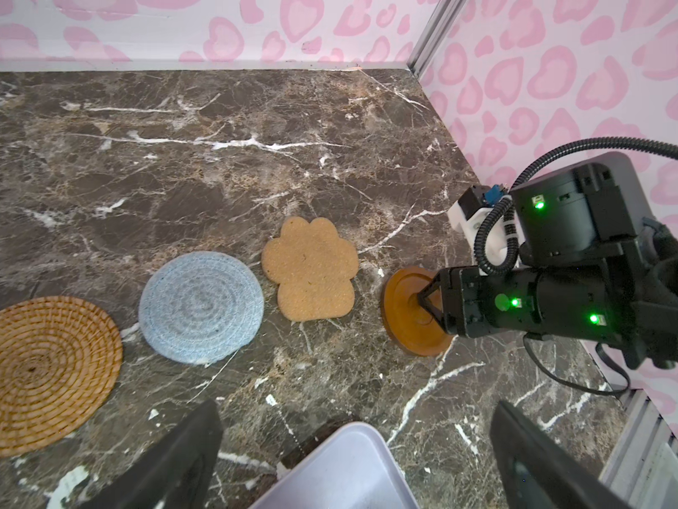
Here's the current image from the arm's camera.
Question: depth check: the lavender tray at (345, 462) beyond the surface at (68, 119)? Write 1 for yes and 0 for no.
Answer: 0

Question: What's the depth of the orange rattan coaster at (32, 375) in this frame? Measure in cm.
Answer: 23.0 cm.

Question: Looking at this photo, what's the depth of the surface at (30, 197)? Measure in cm.
Answer: 27.8 cm.

Question: Next: the tan flower-shaped coaster at (312, 269) or the grey-blue woven coaster at (201, 306), which is closer to the camera?
Answer: The grey-blue woven coaster.

Question: Depth estimate for the surface at (661, 273), please. Measure in cm.
Answer: 16.3 cm.

Question: Along the viewing direction, how far away is the brown disc coaster at (402, 318)? Measure in cm.
Answer: 34.7 cm.

Question: distance the orange rattan coaster at (32, 375) and the surface at (30, 197)
Measure in cm.
Answer: 15.4 cm.

